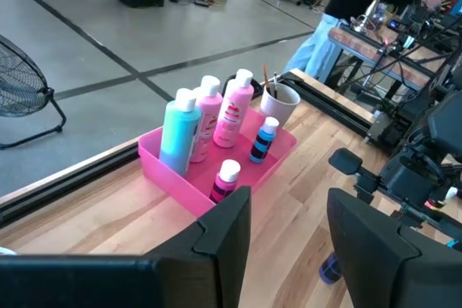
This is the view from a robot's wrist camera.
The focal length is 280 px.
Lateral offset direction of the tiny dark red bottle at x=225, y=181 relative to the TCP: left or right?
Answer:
Left.
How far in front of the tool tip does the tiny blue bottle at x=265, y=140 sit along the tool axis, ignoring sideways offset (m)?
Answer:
0.417 m.
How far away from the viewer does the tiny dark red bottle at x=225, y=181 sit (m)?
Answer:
0.402 m.
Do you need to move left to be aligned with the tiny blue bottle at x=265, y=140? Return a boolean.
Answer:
True
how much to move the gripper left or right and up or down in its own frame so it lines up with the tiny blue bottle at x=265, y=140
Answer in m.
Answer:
Left: 0.011 m / down: 0.099 m.
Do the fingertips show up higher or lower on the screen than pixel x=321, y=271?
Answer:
Higher.
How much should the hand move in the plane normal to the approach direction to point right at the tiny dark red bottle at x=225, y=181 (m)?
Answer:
Left: 0.069 m / down: 0.117 m.
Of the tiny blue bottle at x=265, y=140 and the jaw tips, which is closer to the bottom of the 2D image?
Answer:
The jaw tips.
